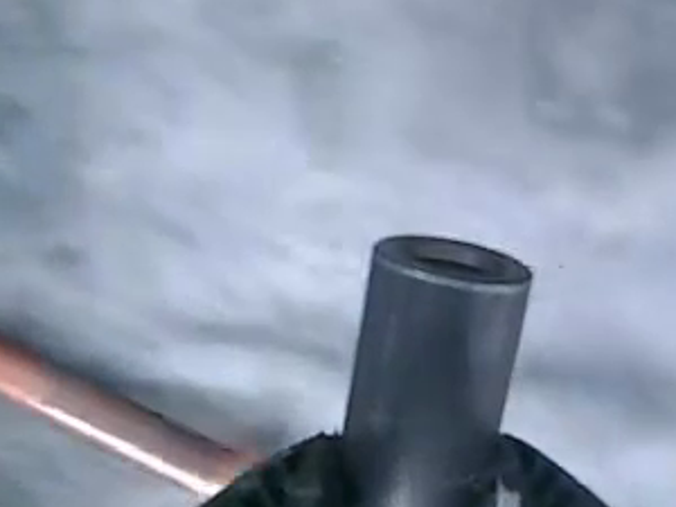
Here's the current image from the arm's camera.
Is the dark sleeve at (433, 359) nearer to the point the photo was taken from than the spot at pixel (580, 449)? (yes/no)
Yes.
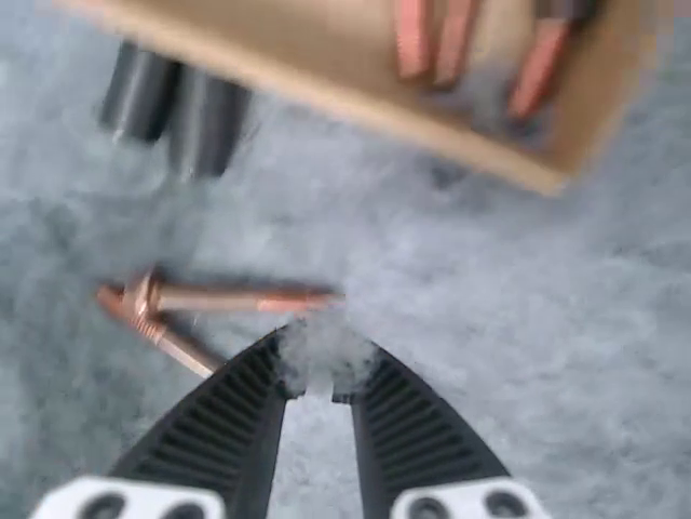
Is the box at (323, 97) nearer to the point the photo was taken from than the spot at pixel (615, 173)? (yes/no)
Yes.
